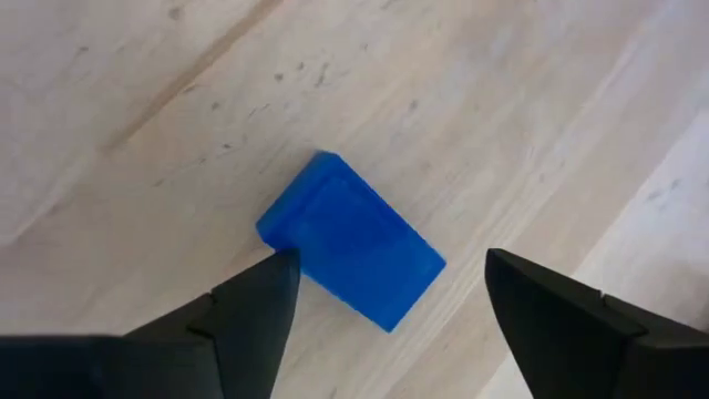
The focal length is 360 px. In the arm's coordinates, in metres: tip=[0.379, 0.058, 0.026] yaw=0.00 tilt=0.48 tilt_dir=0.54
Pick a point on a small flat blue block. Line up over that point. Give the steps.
Small flat blue block: at (353, 241)
Going straight down, the gripper lands at: (370, 252)
Offset right in the image ≈ -0.006 m
Offset up in the image ≈ 0.005 m
Image right, in the arm's axes = (cos(yaw), sin(yaw)) = (cos(0.00), sin(0.00)) = (1.000, 0.000)
Image up, in the arm's axes = (-sin(yaw), cos(yaw)) = (0.000, 1.000)
Move = offset right × image right + offset up × image up = -0.006 × (1.000, 0.000) + 0.005 × (0.000, 1.000) = (-0.006, 0.005) m
New position = tip + move = (0.379, 0.058) + (-0.006, 0.005) = (0.373, 0.063) m
Distance to move = √((-0.006)² + 0.005²) = 0.008 m
Lined up already (within 0.02 m)? 0.008 < 0.02, so yes
